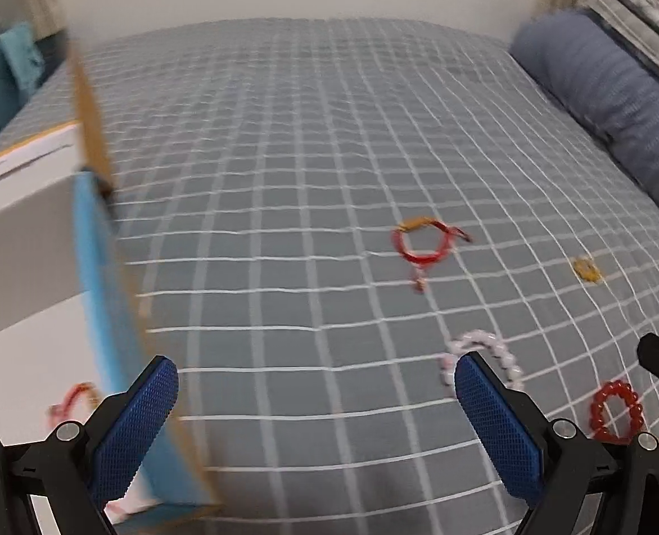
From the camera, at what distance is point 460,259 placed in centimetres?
32.4

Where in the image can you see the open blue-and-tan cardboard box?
(114, 322)

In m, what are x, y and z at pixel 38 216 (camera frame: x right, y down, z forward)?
(-0.220, -0.039, 0.191)

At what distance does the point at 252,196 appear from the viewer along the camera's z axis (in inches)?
14.60

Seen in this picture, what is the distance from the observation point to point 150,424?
3.23 inches

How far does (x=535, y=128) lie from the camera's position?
0.596 meters

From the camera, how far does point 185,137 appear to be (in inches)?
18.45

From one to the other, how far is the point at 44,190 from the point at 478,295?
0.368 m

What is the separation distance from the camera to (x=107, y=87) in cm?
63.1

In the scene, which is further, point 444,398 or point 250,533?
point 444,398

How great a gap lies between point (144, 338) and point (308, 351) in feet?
0.413

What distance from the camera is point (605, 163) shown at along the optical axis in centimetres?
54.3

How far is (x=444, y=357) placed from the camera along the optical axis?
24.9cm

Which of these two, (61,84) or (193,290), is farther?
(61,84)

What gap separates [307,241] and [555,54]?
2.924 ft

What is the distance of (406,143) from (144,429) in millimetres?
496

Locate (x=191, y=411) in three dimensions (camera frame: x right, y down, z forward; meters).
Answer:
(-0.096, 0.102, 0.215)

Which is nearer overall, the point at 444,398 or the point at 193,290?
the point at 444,398
